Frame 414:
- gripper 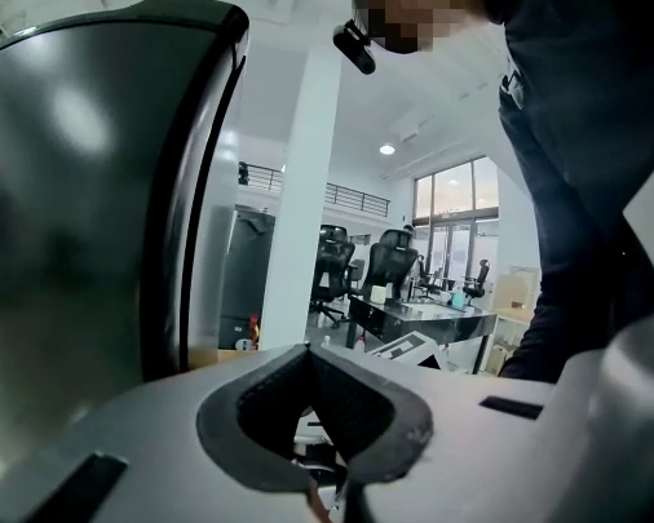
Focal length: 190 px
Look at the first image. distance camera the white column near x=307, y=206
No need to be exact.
Roughly 94 cm.
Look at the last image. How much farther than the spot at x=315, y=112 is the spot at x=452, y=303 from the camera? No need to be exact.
Roughly 46 cm.
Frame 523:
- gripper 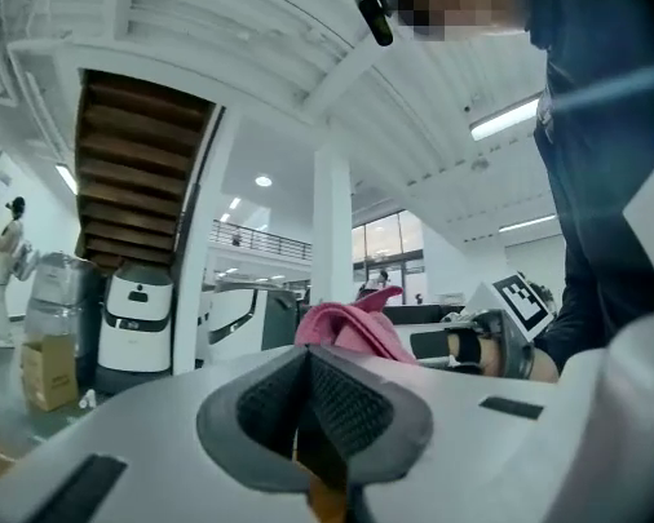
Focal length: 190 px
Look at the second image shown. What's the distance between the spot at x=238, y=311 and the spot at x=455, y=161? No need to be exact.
Roughly 297 cm.
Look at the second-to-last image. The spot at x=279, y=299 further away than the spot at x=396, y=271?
No.
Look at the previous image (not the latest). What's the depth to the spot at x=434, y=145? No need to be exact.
Roughly 528 cm.
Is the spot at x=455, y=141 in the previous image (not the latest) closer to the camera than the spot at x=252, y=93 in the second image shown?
No.
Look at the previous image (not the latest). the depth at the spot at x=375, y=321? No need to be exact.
Roughly 102 cm.
